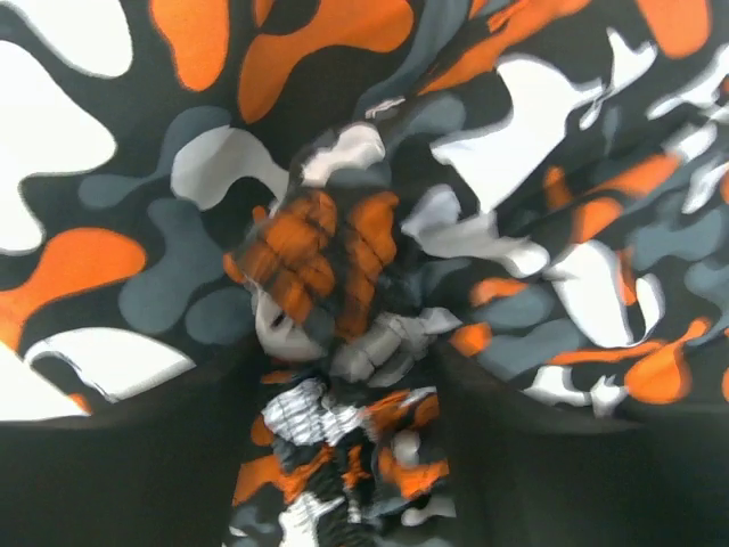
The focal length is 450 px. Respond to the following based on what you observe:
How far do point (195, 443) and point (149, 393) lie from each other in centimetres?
1.7

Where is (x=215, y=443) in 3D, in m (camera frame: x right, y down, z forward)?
(-0.029, 0.033, 0.088)

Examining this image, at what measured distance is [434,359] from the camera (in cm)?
11.6

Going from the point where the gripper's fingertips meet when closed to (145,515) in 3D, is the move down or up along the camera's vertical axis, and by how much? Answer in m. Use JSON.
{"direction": "down", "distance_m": 0.018}

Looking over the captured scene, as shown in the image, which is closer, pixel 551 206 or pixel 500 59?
pixel 500 59

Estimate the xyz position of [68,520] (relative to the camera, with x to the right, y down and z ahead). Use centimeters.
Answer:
(-3.4, 2.8, 5.0)

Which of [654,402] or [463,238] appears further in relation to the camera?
[654,402]

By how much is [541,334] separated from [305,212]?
3.77 inches

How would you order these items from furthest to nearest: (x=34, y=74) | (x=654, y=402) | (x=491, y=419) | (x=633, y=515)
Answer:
(x=654, y=402)
(x=34, y=74)
(x=491, y=419)
(x=633, y=515)

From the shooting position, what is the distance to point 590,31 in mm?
123

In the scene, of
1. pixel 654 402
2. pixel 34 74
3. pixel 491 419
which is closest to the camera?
pixel 491 419

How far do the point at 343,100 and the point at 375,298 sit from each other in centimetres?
5.9

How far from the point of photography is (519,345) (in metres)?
0.156

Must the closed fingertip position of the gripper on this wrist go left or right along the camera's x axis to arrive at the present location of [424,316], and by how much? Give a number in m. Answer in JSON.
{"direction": "right", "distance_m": 0.024}

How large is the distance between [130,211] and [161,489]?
0.088m

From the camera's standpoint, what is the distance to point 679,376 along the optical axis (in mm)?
203

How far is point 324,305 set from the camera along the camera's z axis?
0.390 ft

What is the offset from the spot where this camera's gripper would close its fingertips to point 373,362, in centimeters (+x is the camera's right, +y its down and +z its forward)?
(0.8, 0.7, -2.3)

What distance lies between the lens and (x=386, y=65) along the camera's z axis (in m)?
0.130

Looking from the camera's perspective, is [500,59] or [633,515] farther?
[500,59]

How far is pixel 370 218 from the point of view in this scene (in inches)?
4.56

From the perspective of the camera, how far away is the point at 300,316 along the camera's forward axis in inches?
4.59

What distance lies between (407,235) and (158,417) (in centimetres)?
7.8

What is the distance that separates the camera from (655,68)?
133mm

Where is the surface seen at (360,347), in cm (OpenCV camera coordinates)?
(-0.1, 1.9, 12.5)

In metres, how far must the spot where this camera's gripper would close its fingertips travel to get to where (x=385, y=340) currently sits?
0.026

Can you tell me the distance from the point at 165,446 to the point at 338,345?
62 mm
